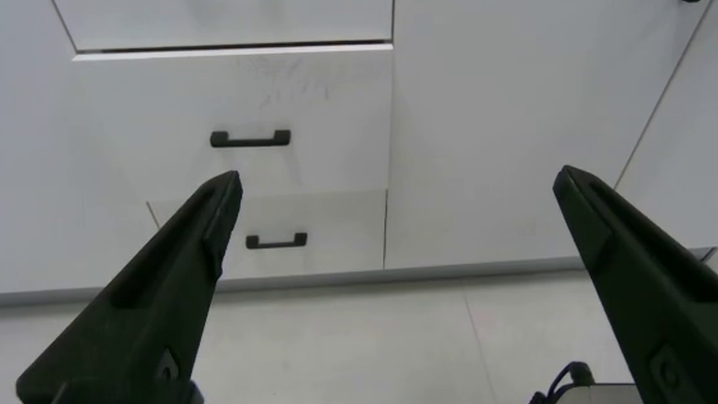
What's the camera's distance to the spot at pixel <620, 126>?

62.1 centimeters.

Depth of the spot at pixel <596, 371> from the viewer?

73.9 centimeters.

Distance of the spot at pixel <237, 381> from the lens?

74.2 centimeters.

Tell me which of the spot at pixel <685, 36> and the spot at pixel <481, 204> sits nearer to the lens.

The spot at pixel <685, 36>.

